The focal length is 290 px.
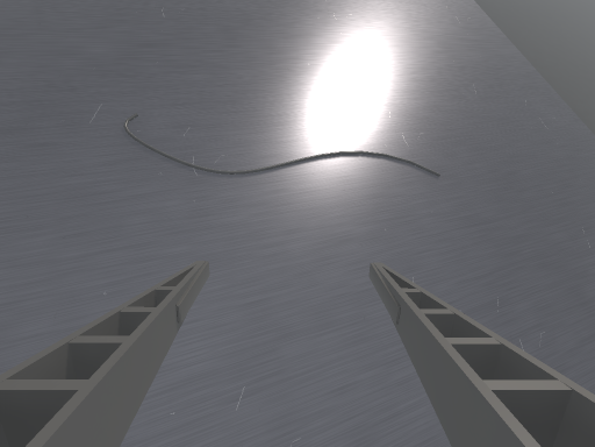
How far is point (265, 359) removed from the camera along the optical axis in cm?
20.2

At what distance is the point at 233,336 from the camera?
20.4cm

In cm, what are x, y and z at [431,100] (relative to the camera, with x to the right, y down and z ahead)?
(17.0, -15.5, 37.1)

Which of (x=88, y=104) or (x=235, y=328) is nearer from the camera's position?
(x=235, y=328)

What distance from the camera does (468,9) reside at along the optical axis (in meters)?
0.51

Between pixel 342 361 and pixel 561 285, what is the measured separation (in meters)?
0.23

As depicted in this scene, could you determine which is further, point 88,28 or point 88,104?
point 88,28

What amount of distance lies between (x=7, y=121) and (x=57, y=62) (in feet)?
0.27

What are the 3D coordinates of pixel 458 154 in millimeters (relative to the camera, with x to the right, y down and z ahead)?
(184, -79, 336)

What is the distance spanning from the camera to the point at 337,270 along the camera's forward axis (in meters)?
0.24

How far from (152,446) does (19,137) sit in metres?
0.26

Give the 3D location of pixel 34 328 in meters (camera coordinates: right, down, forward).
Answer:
(-0.165, 0.066, 0.184)

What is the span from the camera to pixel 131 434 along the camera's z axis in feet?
0.56

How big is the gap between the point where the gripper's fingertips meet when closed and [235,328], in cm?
10.8

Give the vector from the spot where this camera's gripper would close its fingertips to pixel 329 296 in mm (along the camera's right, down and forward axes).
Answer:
(28, 38, 107)

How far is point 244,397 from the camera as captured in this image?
0.19 m

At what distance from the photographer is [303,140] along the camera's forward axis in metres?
0.30

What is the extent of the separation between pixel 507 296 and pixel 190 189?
0.30 metres

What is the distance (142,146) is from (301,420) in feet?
0.82

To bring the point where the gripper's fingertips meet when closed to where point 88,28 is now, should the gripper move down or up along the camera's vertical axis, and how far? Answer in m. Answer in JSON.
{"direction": "up", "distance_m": 0.226}

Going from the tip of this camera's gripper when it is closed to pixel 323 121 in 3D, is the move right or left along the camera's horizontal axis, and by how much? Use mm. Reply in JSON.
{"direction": "right", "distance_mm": 31}

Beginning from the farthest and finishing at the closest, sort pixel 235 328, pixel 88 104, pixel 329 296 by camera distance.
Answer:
pixel 88 104 > pixel 329 296 > pixel 235 328

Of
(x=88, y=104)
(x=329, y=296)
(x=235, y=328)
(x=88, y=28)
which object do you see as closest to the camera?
(x=235, y=328)

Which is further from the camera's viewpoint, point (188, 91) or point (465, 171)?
point (465, 171)

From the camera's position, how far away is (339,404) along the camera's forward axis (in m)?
0.20

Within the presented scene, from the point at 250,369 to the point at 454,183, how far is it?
0.890 feet

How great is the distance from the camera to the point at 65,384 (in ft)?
0.18
